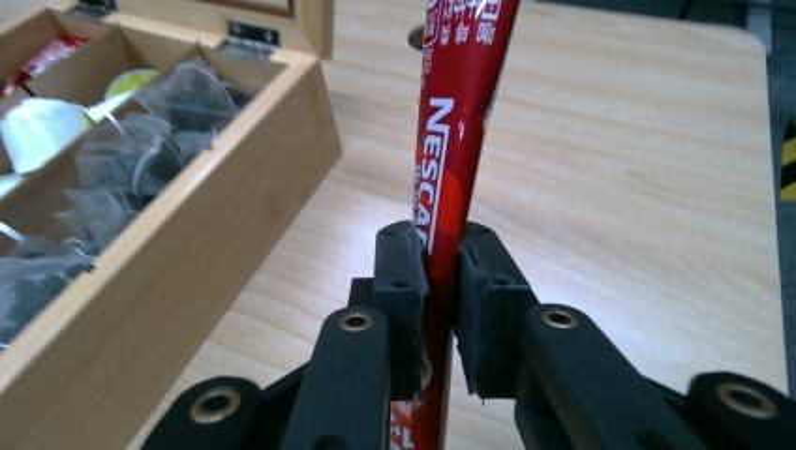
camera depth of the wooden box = 156 mm
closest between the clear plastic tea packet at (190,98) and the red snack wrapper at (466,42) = the red snack wrapper
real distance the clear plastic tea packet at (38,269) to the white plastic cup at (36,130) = 91 mm
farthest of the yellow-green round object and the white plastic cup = the yellow-green round object
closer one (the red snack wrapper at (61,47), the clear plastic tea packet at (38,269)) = the clear plastic tea packet
